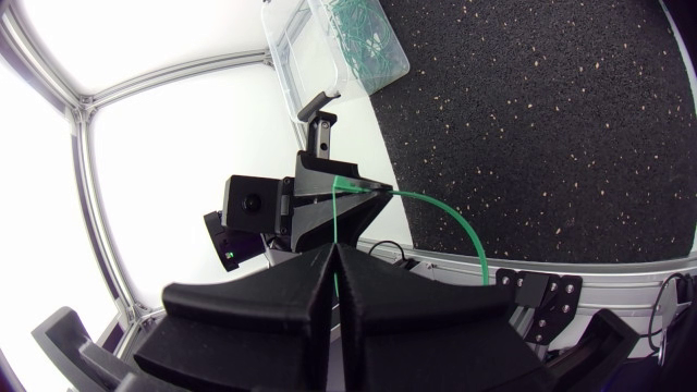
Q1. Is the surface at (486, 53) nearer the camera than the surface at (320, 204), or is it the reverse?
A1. The surface at (320, 204).

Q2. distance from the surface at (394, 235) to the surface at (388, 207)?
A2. About 0.077 m.

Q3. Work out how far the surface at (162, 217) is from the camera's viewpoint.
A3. About 0.612 m.

